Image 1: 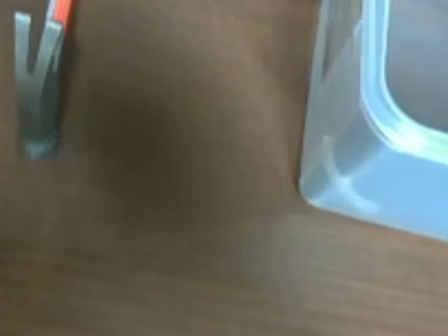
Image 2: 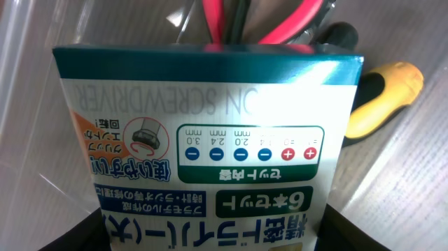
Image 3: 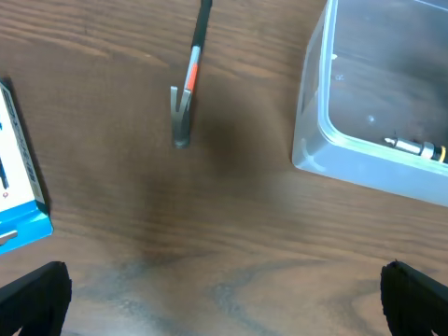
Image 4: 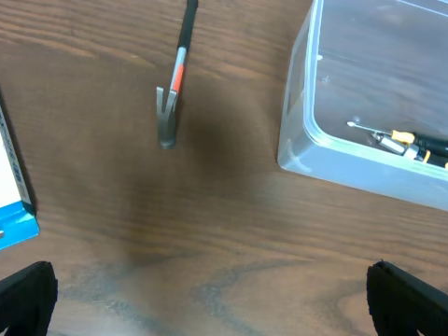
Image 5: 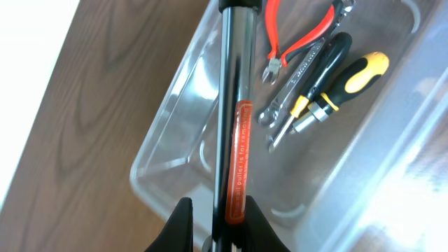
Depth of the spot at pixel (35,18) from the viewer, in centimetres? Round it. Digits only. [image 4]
31
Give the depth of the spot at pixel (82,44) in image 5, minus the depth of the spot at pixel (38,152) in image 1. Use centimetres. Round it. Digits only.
7
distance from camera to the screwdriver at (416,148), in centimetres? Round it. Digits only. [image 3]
32
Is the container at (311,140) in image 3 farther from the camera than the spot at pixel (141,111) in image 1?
No.
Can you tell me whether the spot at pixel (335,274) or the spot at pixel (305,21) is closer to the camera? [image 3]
spot at pixel (335,274)
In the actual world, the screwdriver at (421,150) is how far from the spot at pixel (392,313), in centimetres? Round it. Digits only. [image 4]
30
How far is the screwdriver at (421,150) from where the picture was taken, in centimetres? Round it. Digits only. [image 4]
32
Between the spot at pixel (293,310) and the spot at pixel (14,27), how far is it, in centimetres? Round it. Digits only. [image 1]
17
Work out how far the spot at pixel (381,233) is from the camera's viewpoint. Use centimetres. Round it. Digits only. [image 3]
29
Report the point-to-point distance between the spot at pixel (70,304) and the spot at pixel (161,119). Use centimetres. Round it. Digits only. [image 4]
17
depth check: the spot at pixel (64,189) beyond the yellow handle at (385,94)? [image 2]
Yes.
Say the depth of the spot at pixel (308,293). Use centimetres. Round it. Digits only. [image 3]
26
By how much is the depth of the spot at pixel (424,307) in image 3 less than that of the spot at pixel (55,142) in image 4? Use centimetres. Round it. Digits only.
20
